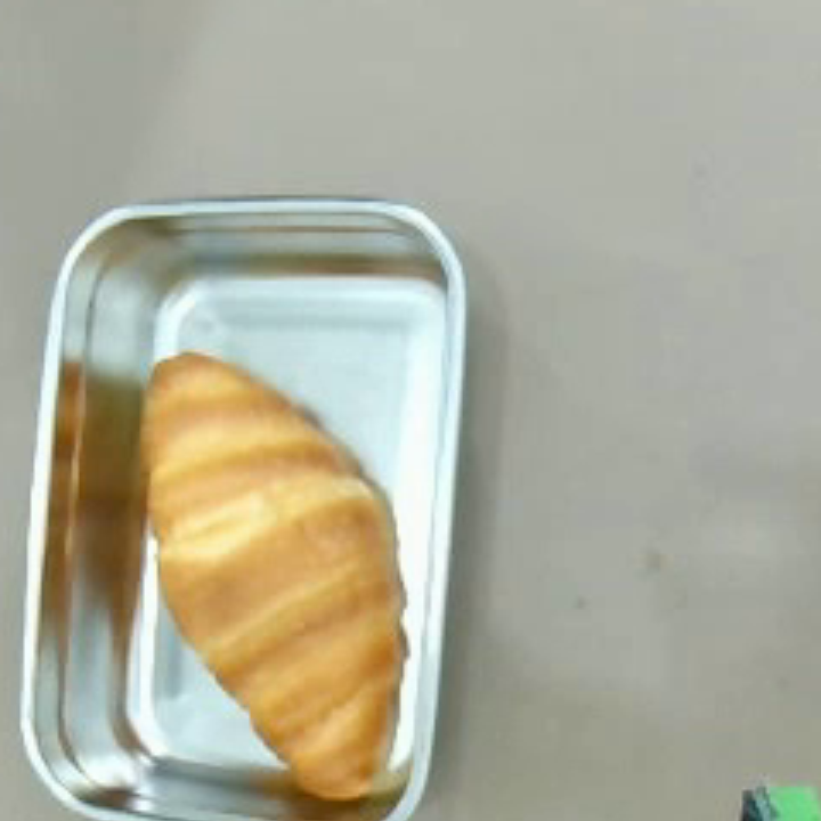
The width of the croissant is 7cm.
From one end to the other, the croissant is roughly 12cm.
